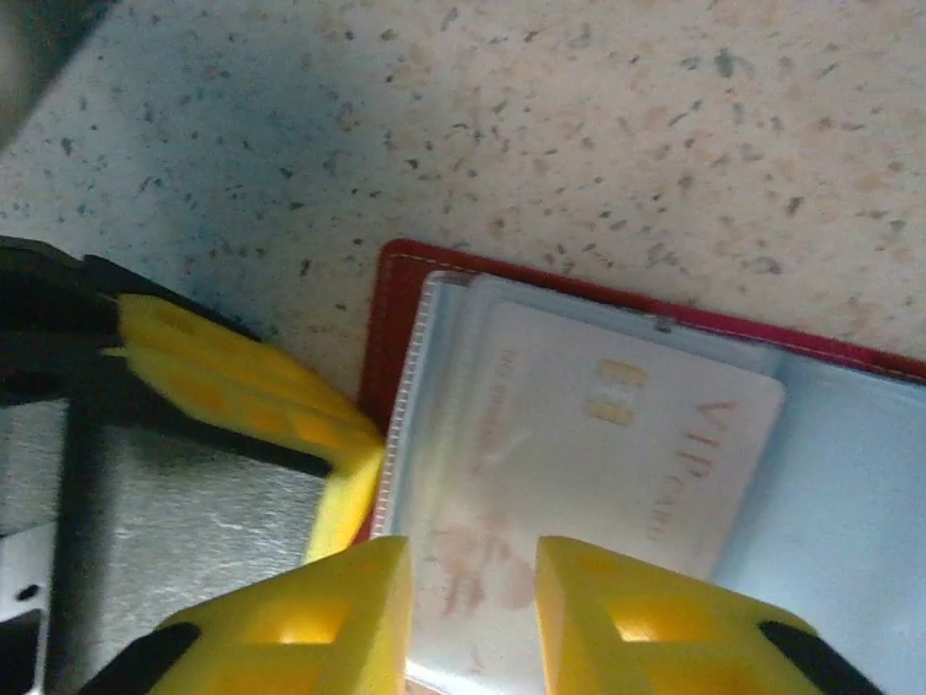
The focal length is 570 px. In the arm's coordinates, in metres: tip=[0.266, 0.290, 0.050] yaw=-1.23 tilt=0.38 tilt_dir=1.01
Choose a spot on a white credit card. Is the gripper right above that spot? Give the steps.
White credit card: pixel (612, 440)
Going straight down, the gripper lands at: (500, 504)
Error right in the image ≈ 0.021 m
Error up in the image ≈ 0.015 m
Image right, in the arm's axes = (cos(yaw), sin(yaw)) = (cos(-1.23), sin(-1.23)) = (0.334, -0.942)
Image up, in the arm's axes = (-sin(yaw), cos(yaw)) = (0.942, 0.334)
Move = error right * image right + error up * image up = 0.021 * (0.334, -0.942) + 0.015 * (0.942, 0.334) = (0.021, -0.015) m
New position = tip + move = (0.266, 0.290) + (0.021, -0.015) = (0.287, 0.275) m
Distance to move = sqrt(0.021^2 + (-0.015)^2) = 0.026 m
Lined up (within 0.02 m)? 0.026 >= 0.02, so no
